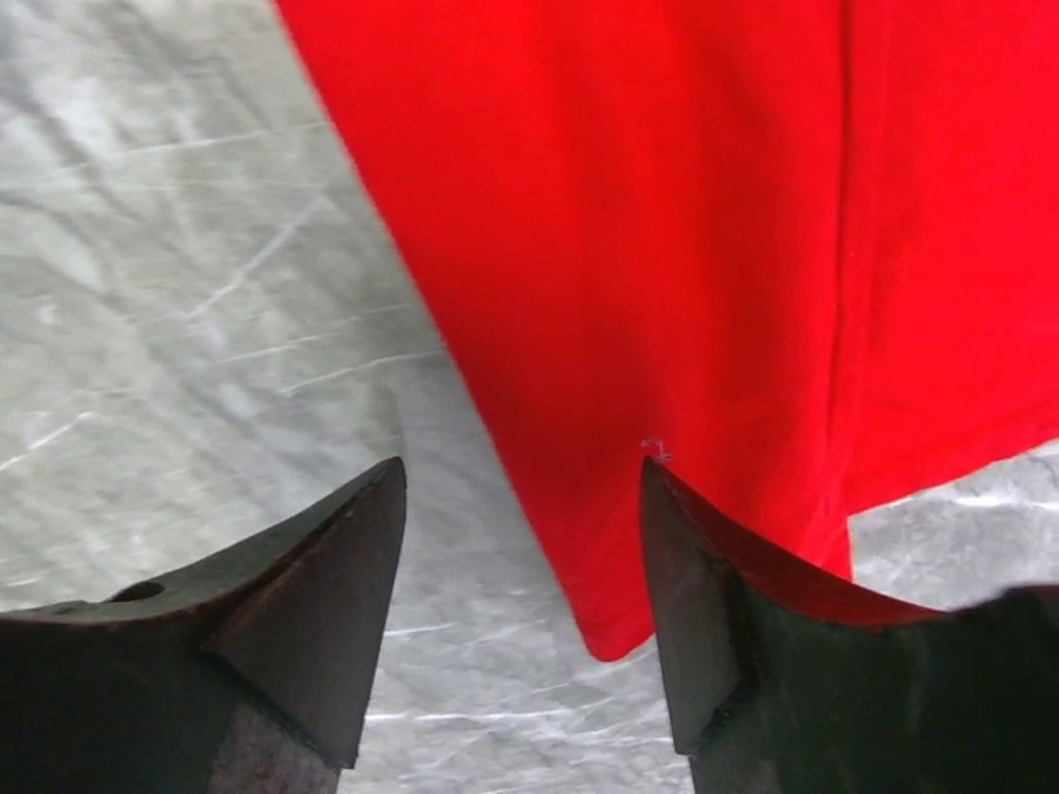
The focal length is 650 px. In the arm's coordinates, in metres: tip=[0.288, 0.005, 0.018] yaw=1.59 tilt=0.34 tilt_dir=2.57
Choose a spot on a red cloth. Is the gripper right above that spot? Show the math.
Red cloth: at (745, 232)
Spot straight below the gripper: (513, 452)
Error right in the image ≈ 0.048 m
Error up in the image ≈ 0.052 m
Image right, in the arm's axes = (cos(yaw), sin(yaw)) = (cos(1.59), sin(1.59)) = (-0.019, 1.000)
Image up, in the arm's axes = (-sin(yaw), cos(yaw)) = (-1.000, -0.019)
Move = error right · image right + error up · image up = 0.048 · (-0.019, 1.000) + 0.052 · (-1.000, -0.019) = (-0.053, 0.047) m
Goal = tip + move = (0.288, 0.005) + (-0.053, 0.047) = (0.235, 0.052) m
Length of the move = √((-0.053)² + 0.047²) = 0.071 m
Lined up (within 0.02 m)? 0.071 ≥ 0.02, so no
